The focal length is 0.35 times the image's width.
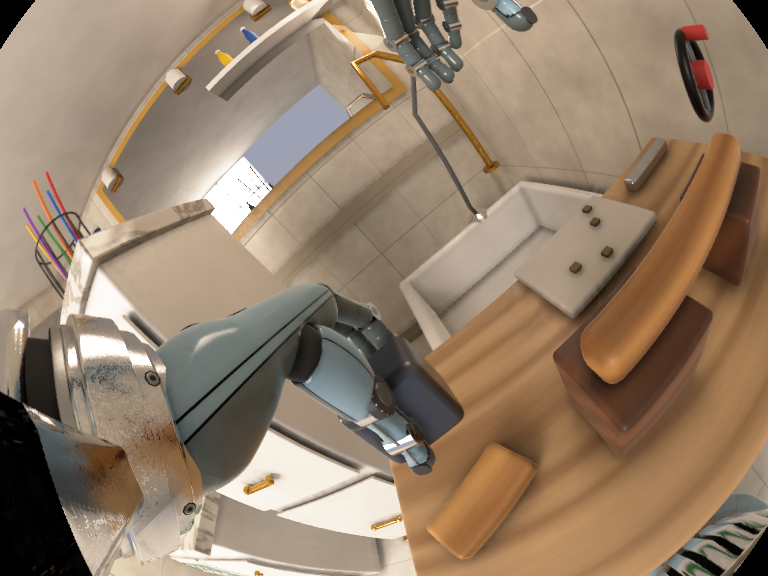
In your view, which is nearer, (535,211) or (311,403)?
(311,403)

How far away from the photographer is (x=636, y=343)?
0.094 m

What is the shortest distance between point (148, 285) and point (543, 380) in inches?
22.44

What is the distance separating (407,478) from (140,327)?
43.4 centimetres

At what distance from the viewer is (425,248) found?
1.609m

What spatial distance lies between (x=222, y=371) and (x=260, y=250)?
5.135ft

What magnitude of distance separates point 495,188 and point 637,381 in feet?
5.455

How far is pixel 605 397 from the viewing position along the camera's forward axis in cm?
11.0

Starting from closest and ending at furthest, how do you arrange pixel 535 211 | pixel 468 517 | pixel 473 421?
pixel 468 517 → pixel 473 421 → pixel 535 211

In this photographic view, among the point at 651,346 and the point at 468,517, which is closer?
the point at 651,346

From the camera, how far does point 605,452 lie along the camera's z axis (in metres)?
0.133

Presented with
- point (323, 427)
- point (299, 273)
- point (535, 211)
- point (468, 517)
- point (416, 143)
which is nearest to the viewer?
point (468, 517)

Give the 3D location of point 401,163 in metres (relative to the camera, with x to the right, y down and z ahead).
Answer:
(0.095, -0.676, 1.372)

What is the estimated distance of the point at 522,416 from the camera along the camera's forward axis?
0.694ft

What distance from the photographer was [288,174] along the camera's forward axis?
4.236 ft

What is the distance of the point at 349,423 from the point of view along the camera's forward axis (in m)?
0.121

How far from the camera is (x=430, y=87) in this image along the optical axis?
20.4cm

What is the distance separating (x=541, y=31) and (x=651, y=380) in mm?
894

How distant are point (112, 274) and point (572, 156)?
1.318 metres

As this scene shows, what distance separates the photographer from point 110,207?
3.582ft

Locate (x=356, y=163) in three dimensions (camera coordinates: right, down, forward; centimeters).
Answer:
(-14.7, -66.6, 135.1)

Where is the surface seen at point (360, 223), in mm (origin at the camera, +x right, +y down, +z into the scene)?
(-131, -360, 1488)

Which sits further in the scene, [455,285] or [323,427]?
[455,285]
